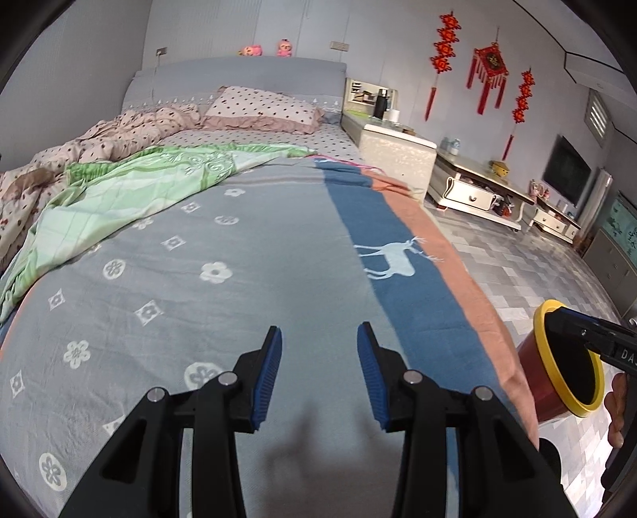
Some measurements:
Verify: the surface at [480, 250] has smaller depth from the camera than the surface at [374, 177]. Return JSON.

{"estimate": false}

What's farther from the viewpoint: the surface at [404, 393] or the surface at [239, 338]? Return JSON.

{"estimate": "surface at [239, 338]"}

Please report the distance between the lens and the surface at [510, 211]. I need it in feet. Return JSON.

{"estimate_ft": 6.7}

How far is the surface at [386, 94] from where the picture was taken, in feet? Return JSON.

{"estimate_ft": 4.9}

Can you measure the surface at [239, 338] to the surface at [386, 94], in feet? Return JSON.

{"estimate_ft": 6.6}

Q: distance between the surface at [391, 84] and the surface at [510, 211], in feet? Return JSON.

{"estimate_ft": 6.0}

